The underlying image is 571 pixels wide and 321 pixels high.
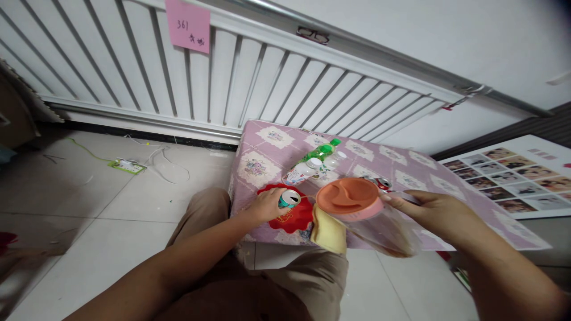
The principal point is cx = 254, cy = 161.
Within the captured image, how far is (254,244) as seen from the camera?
0.775 m

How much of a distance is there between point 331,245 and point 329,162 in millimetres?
335

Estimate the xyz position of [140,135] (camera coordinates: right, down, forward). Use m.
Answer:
(-0.882, -0.268, 1.084)

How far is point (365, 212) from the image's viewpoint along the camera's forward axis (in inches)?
9.30

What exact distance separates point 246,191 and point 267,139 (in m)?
0.396

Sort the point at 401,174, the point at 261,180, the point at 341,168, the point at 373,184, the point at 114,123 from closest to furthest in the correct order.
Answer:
the point at 373,184 < the point at 261,180 < the point at 341,168 < the point at 401,174 < the point at 114,123

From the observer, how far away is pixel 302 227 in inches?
15.71

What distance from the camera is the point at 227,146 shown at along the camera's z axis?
3.985 feet

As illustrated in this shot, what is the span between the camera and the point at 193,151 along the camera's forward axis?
3.759 feet

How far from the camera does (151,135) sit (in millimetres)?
1082

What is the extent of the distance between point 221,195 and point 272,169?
0.236m

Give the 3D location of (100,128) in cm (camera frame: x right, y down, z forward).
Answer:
(-111.3, -31.7, 101.3)

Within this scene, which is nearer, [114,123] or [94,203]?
[94,203]

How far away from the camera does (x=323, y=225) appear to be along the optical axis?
1.341ft

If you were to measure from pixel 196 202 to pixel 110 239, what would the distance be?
673mm

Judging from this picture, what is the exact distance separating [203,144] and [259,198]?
976 mm

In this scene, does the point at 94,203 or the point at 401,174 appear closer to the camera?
the point at 94,203

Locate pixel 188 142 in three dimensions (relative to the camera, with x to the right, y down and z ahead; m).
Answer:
(-0.547, -0.204, 1.160)

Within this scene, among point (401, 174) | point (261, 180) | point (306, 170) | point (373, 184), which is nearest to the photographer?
point (373, 184)

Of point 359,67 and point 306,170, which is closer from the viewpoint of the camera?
point 306,170

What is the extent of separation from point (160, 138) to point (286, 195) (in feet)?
3.740

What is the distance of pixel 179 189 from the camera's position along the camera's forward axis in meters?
0.906

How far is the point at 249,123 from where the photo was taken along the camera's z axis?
2.645ft
